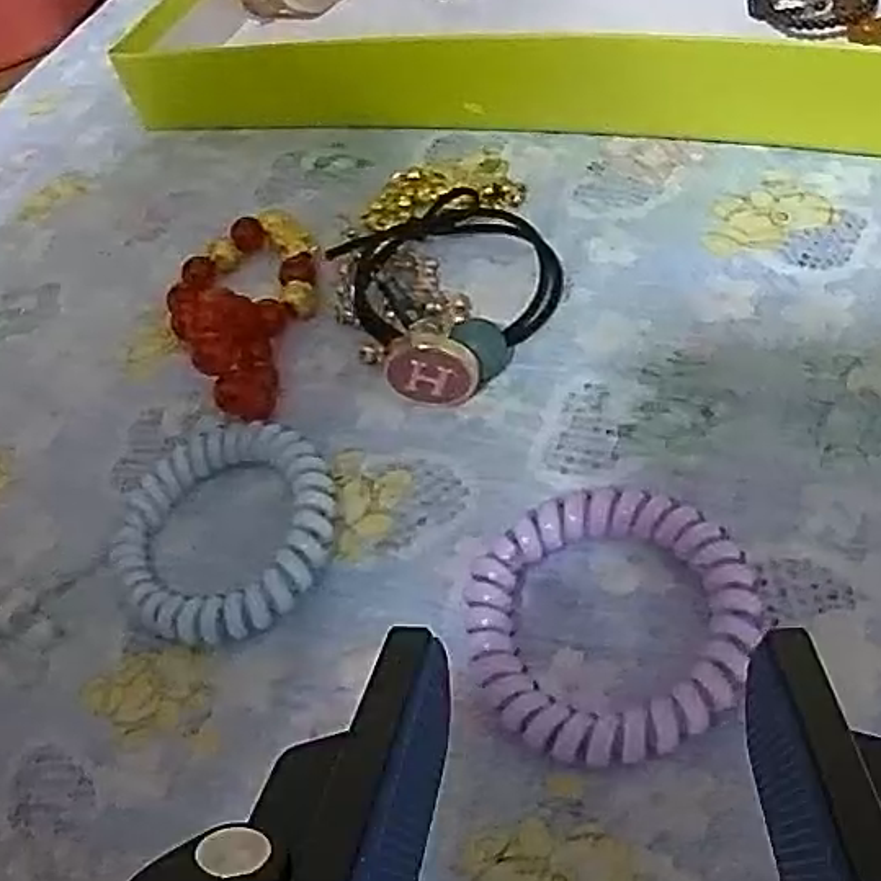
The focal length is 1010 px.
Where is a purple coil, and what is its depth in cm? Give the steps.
Location: (546, 723)
Edges: (480, 684), (749, 562)
Size in the image = √((749 - 480)² + (684 - 562)²) = 295 px
True size ≈ 5.2 cm
Distance from the camera = focal length × true size / size in the image = 1010 × 5.2 / 295 = 17.8 cm
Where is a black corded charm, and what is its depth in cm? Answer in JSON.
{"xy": [429, 362], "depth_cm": 20.8}
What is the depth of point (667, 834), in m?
0.150
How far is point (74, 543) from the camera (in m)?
0.211
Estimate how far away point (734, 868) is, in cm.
14.4
